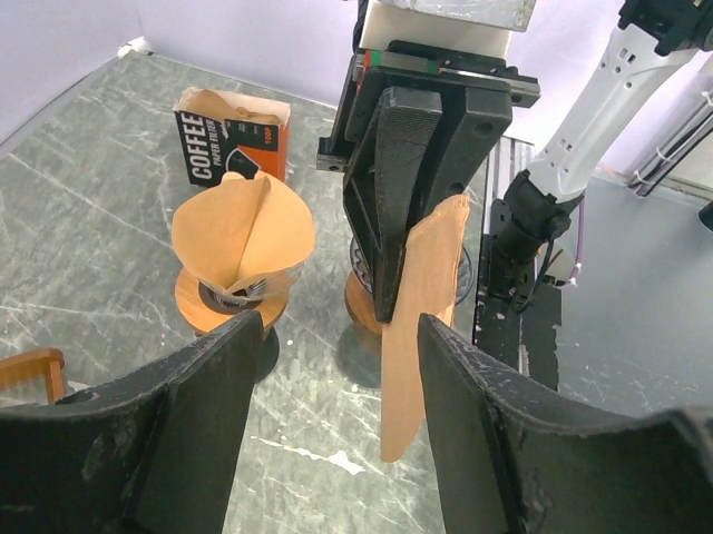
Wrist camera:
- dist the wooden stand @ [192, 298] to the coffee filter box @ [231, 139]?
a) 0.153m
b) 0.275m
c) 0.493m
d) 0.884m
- b)
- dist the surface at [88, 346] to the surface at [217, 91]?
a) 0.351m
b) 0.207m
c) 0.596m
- a)
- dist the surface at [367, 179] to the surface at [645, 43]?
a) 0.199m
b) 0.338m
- b)
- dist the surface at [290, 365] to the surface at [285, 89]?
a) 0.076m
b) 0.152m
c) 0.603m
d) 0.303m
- c)
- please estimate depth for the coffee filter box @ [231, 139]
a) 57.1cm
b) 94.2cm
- a)
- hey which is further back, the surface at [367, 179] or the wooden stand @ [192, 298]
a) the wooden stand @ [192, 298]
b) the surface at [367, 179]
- a)
